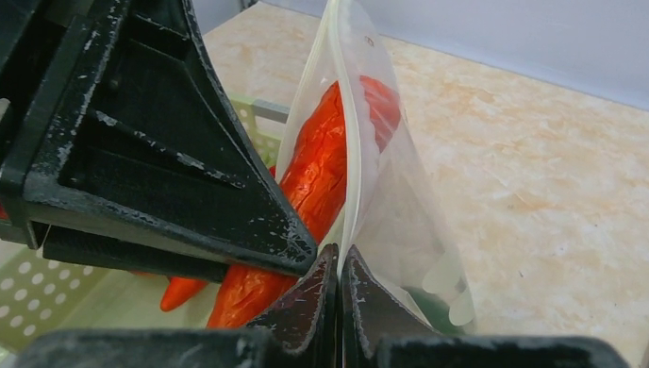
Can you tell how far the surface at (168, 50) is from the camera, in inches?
5 inches
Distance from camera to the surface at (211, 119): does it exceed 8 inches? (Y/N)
N
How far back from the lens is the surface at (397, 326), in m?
0.08 metres
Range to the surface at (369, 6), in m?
0.70 metres
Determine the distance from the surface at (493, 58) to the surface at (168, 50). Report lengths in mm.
606 millimetres
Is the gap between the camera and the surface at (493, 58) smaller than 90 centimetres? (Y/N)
Y
